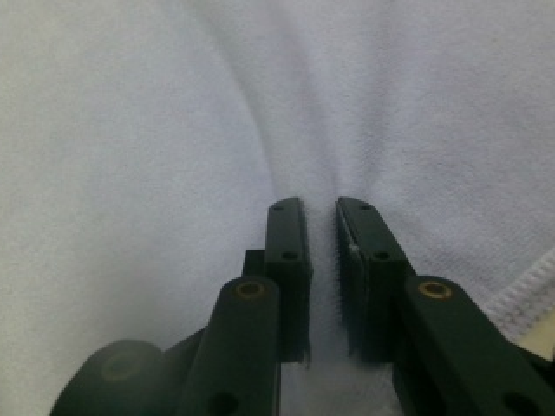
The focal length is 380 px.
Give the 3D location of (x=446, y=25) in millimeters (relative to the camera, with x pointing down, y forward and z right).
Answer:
(-73, 149, 68)

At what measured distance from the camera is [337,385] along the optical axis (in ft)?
0.303

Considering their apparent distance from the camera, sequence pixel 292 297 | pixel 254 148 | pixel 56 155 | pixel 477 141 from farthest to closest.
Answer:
pixel 56 155, pixel 254 148, pixel 477 141, pixel 292 297

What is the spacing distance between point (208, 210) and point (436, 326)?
0.096 m

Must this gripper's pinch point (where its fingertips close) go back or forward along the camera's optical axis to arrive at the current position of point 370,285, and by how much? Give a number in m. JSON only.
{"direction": "back", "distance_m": 0.037}

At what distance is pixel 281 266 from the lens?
3.01 inches

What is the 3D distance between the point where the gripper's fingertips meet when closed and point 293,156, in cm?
3.1

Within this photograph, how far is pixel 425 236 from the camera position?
106 mm

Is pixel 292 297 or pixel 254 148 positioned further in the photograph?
pixel 254 148

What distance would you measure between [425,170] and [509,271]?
0.124 feet

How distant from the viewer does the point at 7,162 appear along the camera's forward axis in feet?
0.572

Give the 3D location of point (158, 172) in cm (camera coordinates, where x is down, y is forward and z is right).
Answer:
(-1.5, 15.6, -4.9)

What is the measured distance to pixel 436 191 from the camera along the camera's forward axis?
113 mm

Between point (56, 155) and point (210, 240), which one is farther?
point (56, 155)

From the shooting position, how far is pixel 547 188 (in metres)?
0.106

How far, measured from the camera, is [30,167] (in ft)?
0.561

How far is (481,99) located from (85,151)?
0.161 m

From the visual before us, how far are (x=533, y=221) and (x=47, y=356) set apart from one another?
155 mm

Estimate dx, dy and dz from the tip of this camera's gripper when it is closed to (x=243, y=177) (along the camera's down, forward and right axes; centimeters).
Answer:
(-1.8, 2.8, -2.4)

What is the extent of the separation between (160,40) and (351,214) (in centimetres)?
13.9

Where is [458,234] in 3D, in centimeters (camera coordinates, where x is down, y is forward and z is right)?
(0.8, 10.4, 5.1)

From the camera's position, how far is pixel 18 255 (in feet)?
0.493

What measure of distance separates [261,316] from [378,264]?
0.027 m

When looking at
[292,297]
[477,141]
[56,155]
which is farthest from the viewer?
[56,155]

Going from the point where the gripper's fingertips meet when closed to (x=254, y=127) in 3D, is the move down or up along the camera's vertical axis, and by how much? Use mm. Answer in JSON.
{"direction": "up", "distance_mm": 38}

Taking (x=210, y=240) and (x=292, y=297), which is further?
(x=210, y=240)

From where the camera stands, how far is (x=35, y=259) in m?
0.147
